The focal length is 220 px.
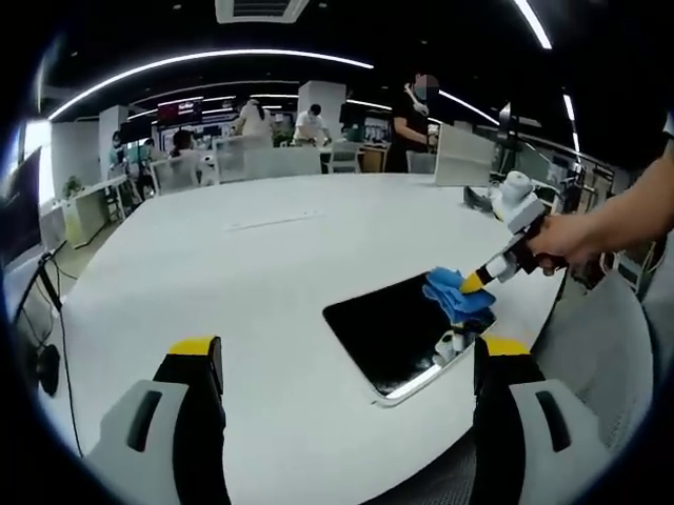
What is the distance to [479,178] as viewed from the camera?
1.371 meters

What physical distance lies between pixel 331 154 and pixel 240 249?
326.5 centimetres

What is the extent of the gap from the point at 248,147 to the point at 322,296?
5.848 feet

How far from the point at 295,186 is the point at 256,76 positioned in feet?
15.737

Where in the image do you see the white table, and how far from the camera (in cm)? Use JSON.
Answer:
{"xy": [241, 275], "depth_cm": 37.9}

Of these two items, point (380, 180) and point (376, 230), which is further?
point (380, 180)

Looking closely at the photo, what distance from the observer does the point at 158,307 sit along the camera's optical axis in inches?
10.69

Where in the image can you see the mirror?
[394,325]

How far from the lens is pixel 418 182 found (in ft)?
4.120

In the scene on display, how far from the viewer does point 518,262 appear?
23.7cm

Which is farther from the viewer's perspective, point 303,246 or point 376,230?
point 376,230

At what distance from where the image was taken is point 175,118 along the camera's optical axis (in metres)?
1.713

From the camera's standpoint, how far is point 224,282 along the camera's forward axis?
35.5cm

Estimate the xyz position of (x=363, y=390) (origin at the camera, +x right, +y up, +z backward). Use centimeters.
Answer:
(1.9, -15.3, -20.5)

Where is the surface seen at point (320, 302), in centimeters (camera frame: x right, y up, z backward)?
(-3.9, -8.1, -33.2)

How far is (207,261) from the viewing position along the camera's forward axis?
408mm

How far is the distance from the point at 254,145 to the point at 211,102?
161.52 inches

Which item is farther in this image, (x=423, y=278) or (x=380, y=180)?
(x=380, y=180)

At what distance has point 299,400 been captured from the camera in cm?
19.0
